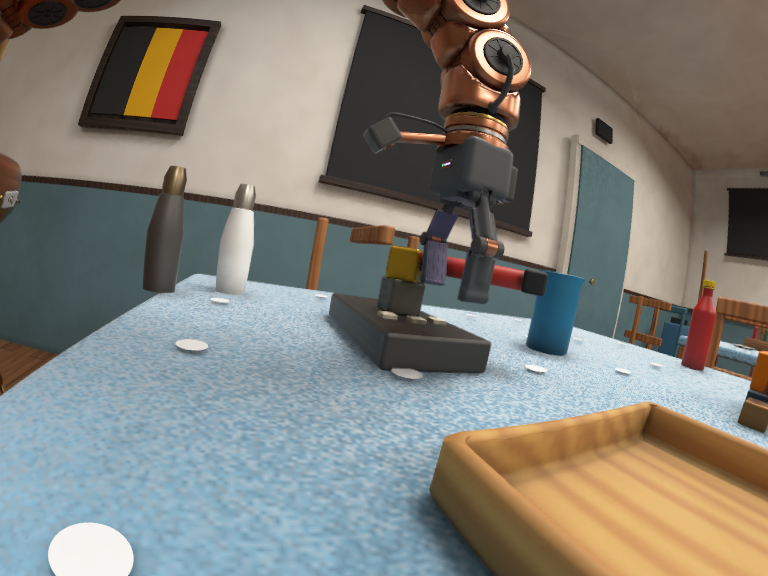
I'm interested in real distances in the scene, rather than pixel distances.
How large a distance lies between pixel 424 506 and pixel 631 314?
4.002 metres

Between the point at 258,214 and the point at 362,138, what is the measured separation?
28.77 inches

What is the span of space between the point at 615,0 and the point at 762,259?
3.571 meters

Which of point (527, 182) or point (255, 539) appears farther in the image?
point (527, 182)

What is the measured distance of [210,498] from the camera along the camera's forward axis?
0.312 ft

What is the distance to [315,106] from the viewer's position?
5.939 feet

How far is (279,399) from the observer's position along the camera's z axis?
19.0 centimetres

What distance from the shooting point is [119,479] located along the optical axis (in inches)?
3.34

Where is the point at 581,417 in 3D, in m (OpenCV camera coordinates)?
(0.101, 0.066, 0.151)

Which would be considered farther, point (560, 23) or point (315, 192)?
point (560, 23)

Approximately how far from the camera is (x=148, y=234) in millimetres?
385

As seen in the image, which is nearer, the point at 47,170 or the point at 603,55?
the point at 47,170

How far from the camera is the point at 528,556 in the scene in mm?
69

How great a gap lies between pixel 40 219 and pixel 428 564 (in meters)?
2.397

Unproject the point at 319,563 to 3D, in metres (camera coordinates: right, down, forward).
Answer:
(-0.019, 0.081, 0.079)

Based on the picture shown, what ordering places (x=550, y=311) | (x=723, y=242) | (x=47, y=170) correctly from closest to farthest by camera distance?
(x=550, y=311) < (x=47, y=170) < (x=723, y=242)

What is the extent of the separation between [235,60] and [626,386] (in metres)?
2.234

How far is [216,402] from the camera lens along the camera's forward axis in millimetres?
166

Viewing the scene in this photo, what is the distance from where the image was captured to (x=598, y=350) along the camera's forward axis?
0.568 metres

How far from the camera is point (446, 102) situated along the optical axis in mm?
290

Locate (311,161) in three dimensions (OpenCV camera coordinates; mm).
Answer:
(-409, -714, 1855)

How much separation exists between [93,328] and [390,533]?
219.2cm

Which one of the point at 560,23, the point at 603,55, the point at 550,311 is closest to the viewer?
the point at 550,311
